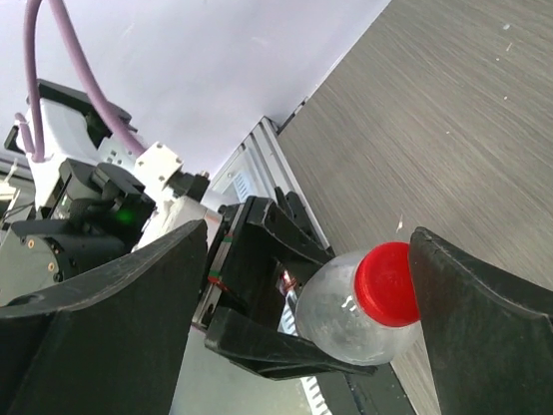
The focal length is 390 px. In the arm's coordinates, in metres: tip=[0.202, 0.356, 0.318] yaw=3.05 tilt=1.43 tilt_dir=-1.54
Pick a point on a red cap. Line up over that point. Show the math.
Red cap: at (385, 295)
Spot straight below the gripper: (540, 329)
Gap right in the picture ≈ 0.017 m (as if seen from straight overhead; perspective puts the point's pixel left of the landing spot)
Gap up in the picture ≈ -0.023 m (as if seen from straight overhead; perspective puts the point's pixel above the landing spot)
Picture right, in the arm's axes = (cos(yaw), sin(yaw)) = (cos(3.05), sin(3.05)) = (-0.996, 0.091)
Picture up, in the arm's axes = (-sin(yaw), cos(yaw)) = (-0.091, -0.996)
Move = gap right · picture right + gap up · picture up = 0.017 · (-0.996, 0.091) + (-0.023) · (-0.091, -0.996) = (-0.015, 0.024) m
Goal = tip + move = (0.202, 0.356) + (-0.015, 0.024) = (0.187, 0.380) m
Length of the move = √((-0.015)² + 0.024²) = 0.028 m
Lined up before moving (within 0.02 m)? 0.028 ≥ 0.02, so no
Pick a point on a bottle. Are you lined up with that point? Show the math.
Bottle: at (374, 311)
Spot straight below the gripper: (540, 329)
Gap right in the picture ≈ 0.013 m (as if seen from straight overhead; perspective puts the point's pixel left of the landing spot)
Gap up in the picture ≈ -0.028 m (as if seen from straight overhead; perspective puts the point's pixel above the landing spot)
Picture right, in the arm's axes = (cos(yaw), sin(yaw)) = (cos(3.05), sin(3.05)) = (-0.996, 0.091)
Picture up, in the arm's axes = (-sin(yaw), cos(yaw)) = (-0.091, -0.996)
Move = gap right · picture right + gap up · picture up = 0.013 · (-0.996, 0.091) + (-0.028) · (-0.091, -0.996) = (-0.010, 0.029) m
Goal = tip + move = (0.202, 0.356) + (-0.010, 0.029) = (0.192, 0.385) m
Length of the move = √((-0.010)² + 0.029²) = 0.031 m
Lined up (within 0.02 m)? 0.031 ≥ 0.02, so no
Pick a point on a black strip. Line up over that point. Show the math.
Black strip: at (358, 400)
Spot straight below the gripper: (540, 329)
Gap right in the picture ≈ -0.206 m
Gap up in the picture ≈ -0.055 m
Picture right, in the arm's axes = (cos(yaw), sin(yaw)) = (cos(3.05), sin(3.05)) = (-0.996, 0.091)
Picture up, in the arm's axes = (-sin(yaw), cos(yaw)) = (-0.091, -0.996)
Move = gap right · picture right + gap up · picture up = -0.206 · (-0.996, 0.091) + (-0.055) · (-0.091, -0.996) = (0.210, 0.036) m
Goal = tip + move = (0.202, 0.356) + (0.210, 0.036) = (0.412, 0.392) m
Length of the move = √(0.210² + 0.036²) = 0.213 m
Lined up before moving (within 0.02 m)? 0.213 ≥ 0.02, so no
